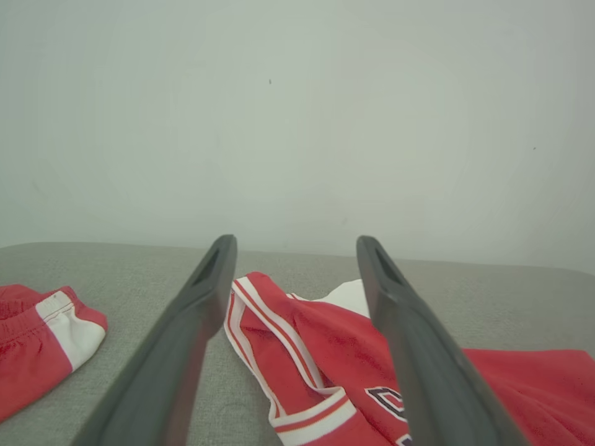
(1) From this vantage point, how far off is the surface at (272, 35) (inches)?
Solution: The camera is 20.0 inches from the surface at (272, 35).
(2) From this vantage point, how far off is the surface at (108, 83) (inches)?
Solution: The camera is 19.2 inches from the surface at (108, 83).
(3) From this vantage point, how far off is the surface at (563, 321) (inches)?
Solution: The camera is 15.4 inches from the surface at (563, 321).
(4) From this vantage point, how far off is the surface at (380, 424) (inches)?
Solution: The camera is 7.5 inches from the surface at (380, 424).
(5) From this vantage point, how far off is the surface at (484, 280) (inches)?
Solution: The camera is 18.6 inches from the surface at (484, 280).
